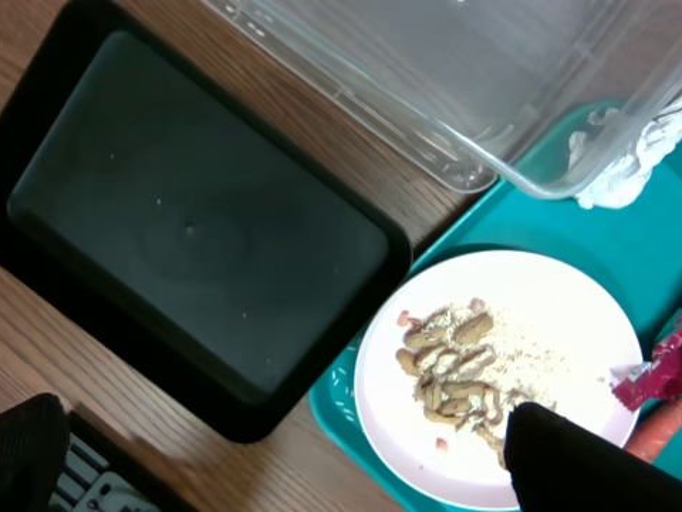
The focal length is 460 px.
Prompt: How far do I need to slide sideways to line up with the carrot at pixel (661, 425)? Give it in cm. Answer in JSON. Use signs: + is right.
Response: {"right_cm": 25.0}

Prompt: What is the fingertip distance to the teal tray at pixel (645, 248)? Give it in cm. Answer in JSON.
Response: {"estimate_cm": 31.9}

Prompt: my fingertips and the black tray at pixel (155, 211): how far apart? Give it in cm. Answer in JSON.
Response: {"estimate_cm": 26.7}

